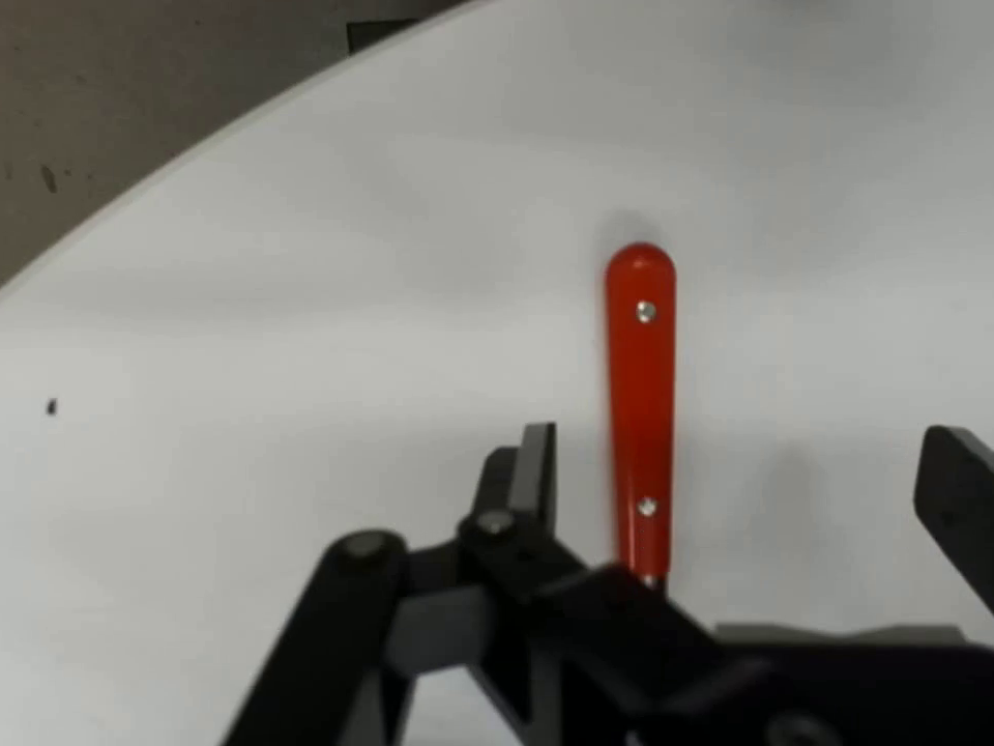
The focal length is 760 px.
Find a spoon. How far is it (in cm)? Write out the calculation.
Position in the image: (643, 403)
Edges: (609, 417), (674, 417)
Size in the image = 674 − 609 = 65 px
Actual size ≈ 1.6 cm
Depth = focal length × actual size ÷ size in the image = 760 × 1.6 ÷ 65 = 18.7 cm
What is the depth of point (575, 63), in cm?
17.7
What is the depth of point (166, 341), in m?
0.179
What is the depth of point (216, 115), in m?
0.841
